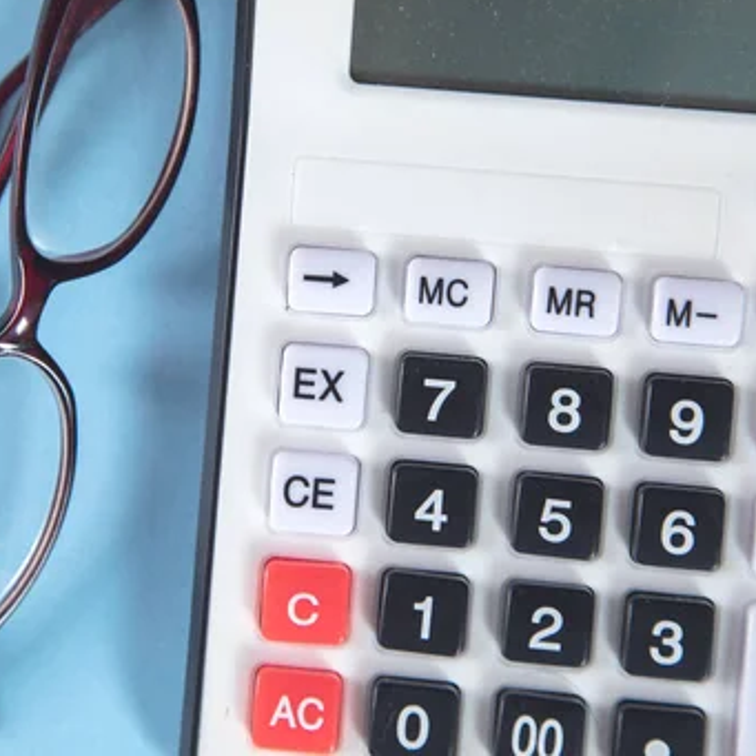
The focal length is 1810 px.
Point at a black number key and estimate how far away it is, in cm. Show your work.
Position in the image: (442, 395)
Endpoints: (400, 380), (484, 411)
Apparent span = sqrt((484 - 400)^2 + (411 - 380)^2) = 90 px
True span ≈ 1.3 cm
Depth = focal length * true span / apparent span = 1810 * 1.3 / 90 = 26.1 cm
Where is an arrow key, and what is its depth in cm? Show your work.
Position in the image: (331, 280)
Endpoints: (289, 276), (373, 284)
Apparent span = sqrt((373 - 289)^2 + (284 - 276)^2) = 84 px
True span ≈ 1.3 cm
Depth = focal length * true span / apparent span = 1810 * 1.3 / 84 = 28.0 cm
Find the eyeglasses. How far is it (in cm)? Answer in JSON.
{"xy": [25, 455], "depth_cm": 30.2}
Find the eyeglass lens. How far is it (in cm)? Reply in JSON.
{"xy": [107, 114], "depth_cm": 30.2}
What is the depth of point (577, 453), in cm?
27.3
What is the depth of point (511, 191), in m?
0.274
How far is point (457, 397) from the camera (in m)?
0.272
